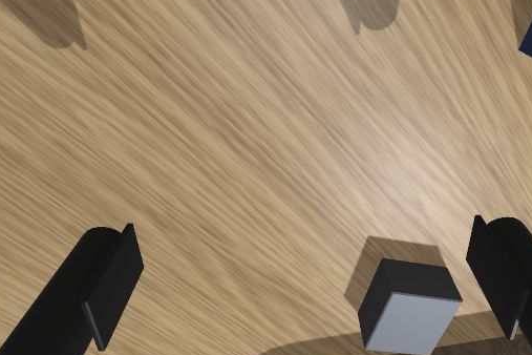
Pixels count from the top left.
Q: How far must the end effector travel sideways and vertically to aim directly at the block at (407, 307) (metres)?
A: 0.047 right, 0.077 down
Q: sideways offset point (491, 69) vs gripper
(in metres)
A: 0.072 right
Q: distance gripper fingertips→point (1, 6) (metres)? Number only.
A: 0.125
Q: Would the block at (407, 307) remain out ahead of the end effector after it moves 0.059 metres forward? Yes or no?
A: no
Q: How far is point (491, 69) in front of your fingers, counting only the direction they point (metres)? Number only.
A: 0.062
